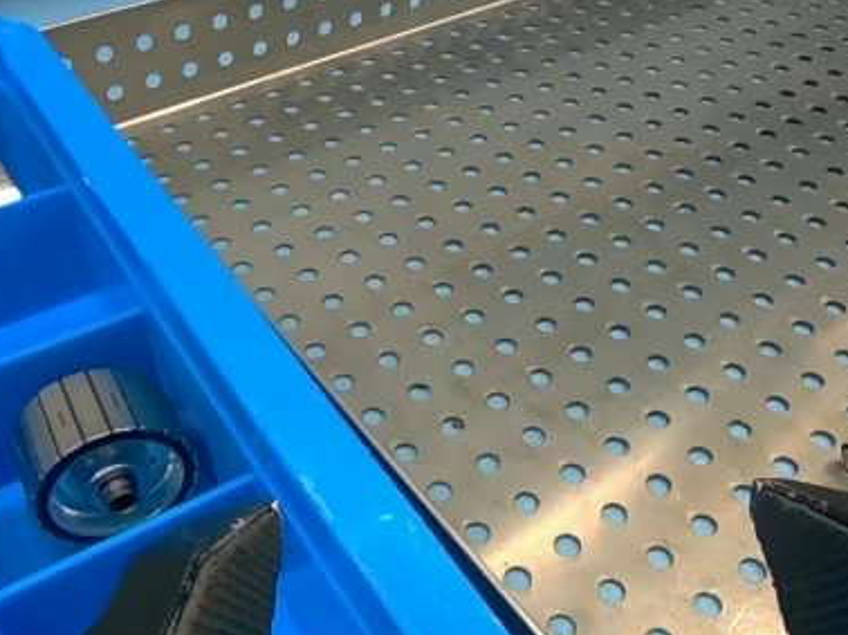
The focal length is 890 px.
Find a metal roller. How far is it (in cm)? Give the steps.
Position in the image: (106, 458)
Edge pixels: (26, 485), (176, 415)
Size in pixels = √((176 − 26)² + (485 − 415)²) = 166 px
True size ≈ 3.2 cm
Distance = focal length × true size / size in pixels = 890 × 3.2 / 166 = 17.2 cm
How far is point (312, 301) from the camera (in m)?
0.27
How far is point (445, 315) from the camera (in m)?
0.26
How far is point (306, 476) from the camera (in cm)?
13.9
